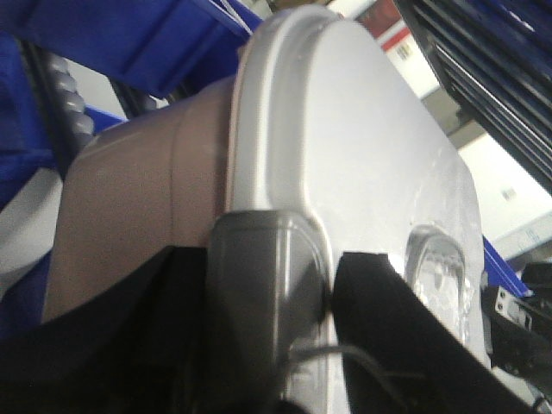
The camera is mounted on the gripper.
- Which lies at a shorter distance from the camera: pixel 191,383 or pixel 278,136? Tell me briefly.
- Pretty sure it's pixel 191,383.
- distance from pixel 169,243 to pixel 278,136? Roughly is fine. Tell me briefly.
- Around 0.05 m.
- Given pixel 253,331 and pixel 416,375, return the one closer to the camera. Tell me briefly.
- Pixel 416,375 sits closer.
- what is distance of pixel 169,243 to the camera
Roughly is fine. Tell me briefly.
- Somewhere near 0.14 m.
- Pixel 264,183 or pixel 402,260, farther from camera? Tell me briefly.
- Pixel 402,260 is deeper.
